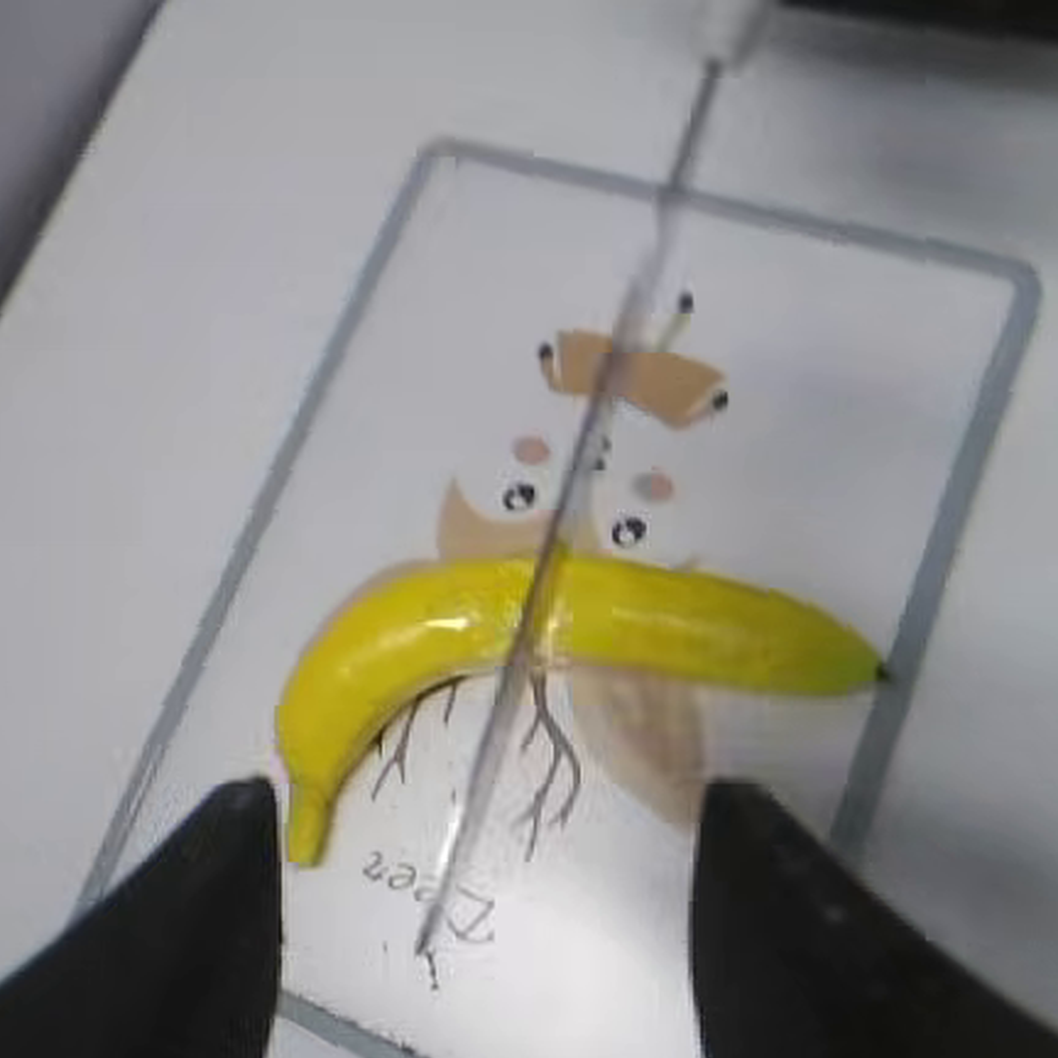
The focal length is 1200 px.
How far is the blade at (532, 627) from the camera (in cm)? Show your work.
Actual span ≈ 31.9 cm
Edges: (427, 951), (716, 63)
Span in the image = √((716 - 427)² + (951 - 63)²) = 934 px
Depth = focal length × actual span / span in the image = 1200 × 31.9 / 934 = 41.0 cm
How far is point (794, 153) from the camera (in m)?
0.413
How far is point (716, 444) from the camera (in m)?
0.391
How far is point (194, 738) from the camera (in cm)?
41.9
